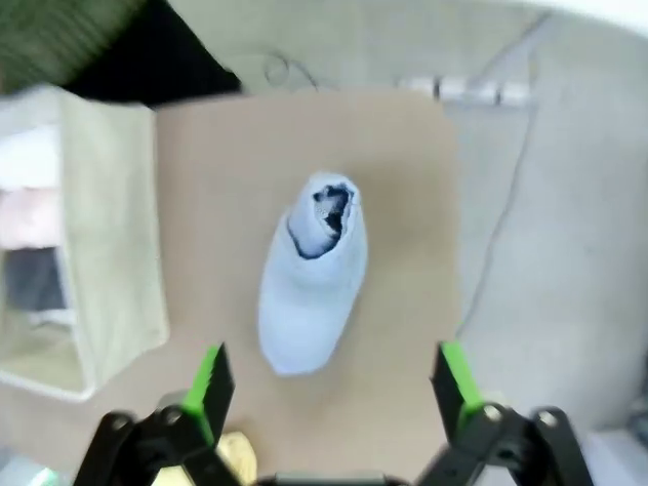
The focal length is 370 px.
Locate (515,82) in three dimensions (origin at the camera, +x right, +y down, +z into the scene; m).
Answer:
(0.693, -0.587, 1.140)

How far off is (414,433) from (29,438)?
0.70m

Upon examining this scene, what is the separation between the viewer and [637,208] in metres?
1.14

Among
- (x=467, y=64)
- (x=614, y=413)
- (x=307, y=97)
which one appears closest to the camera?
(x=307, y=97)

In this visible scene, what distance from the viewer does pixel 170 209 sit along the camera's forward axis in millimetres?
381

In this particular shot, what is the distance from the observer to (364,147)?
0.35 m

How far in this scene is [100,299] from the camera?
283 millimetres

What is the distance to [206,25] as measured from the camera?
3.972 ft

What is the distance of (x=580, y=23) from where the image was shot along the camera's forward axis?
3.499ft

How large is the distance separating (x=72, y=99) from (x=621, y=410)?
2164 mm

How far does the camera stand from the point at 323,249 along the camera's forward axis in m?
0.18

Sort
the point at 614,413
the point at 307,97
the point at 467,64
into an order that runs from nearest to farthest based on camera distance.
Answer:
the point at 307,97 → the point at 467,64 → the point at 614,413

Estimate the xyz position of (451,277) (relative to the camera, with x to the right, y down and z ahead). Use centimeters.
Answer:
(13.0, 3.5, 36.2)

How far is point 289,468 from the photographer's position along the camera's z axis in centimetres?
41.3

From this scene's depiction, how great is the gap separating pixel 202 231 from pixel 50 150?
196 mm

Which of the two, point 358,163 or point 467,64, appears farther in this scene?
point 467,64

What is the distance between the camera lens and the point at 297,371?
14.29 inches

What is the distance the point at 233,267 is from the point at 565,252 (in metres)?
1.30

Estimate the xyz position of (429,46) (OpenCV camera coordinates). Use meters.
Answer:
(0.372, -0.699, 1.158)

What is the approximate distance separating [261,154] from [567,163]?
1267 millimetres

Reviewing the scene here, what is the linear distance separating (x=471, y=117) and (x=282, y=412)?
1147mm

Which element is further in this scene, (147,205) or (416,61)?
(416,61)
